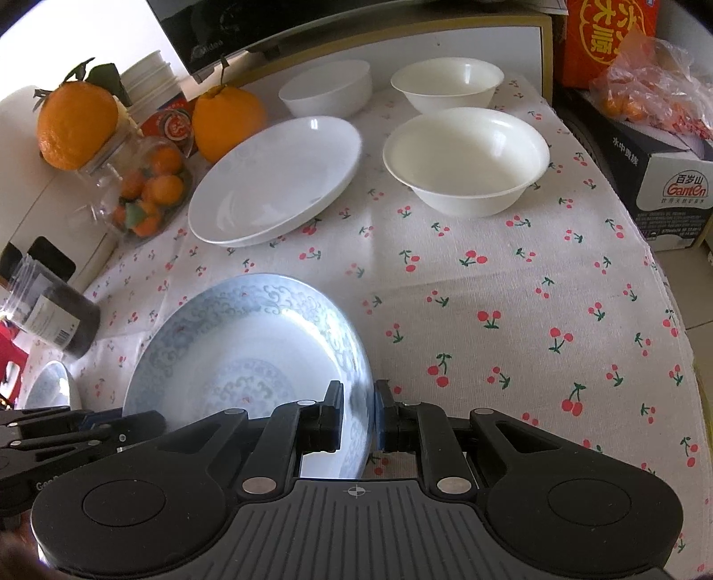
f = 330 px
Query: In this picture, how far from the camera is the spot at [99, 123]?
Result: ~0.220 m.
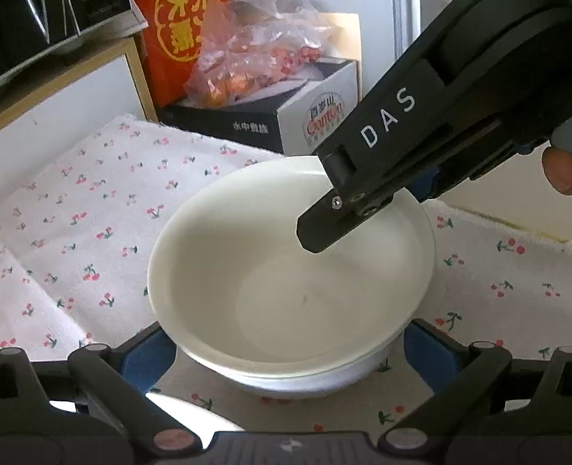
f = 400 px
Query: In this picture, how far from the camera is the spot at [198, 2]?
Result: ~0.614 m.
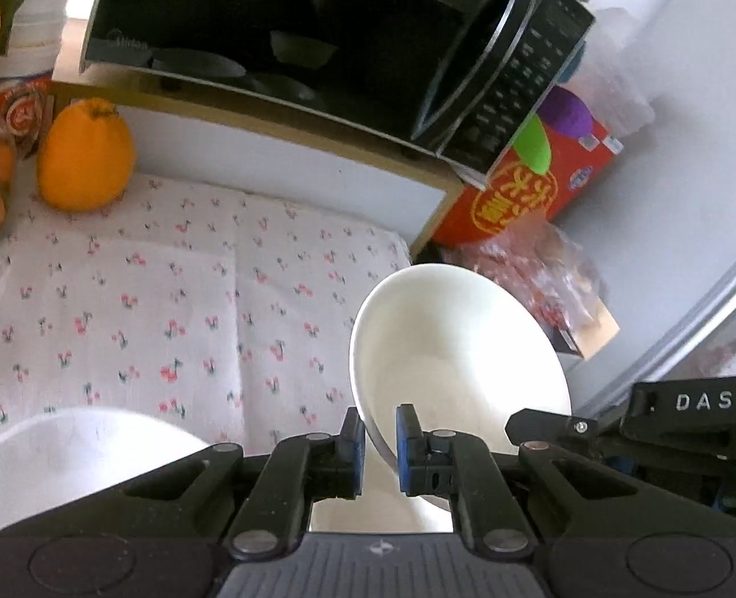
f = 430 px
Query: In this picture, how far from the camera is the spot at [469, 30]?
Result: ~0.350 m.
